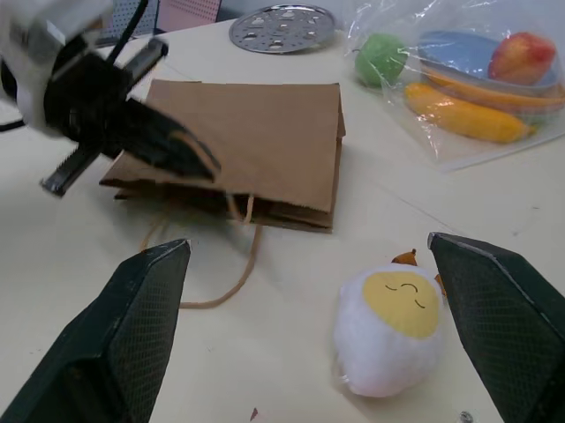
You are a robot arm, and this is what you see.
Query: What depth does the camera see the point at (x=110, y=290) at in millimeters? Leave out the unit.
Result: 68
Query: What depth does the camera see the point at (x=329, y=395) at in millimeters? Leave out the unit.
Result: 204
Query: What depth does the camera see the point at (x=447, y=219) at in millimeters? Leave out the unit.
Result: 319
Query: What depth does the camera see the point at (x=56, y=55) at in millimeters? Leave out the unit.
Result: 175
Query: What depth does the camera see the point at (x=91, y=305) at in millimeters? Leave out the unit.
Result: 66
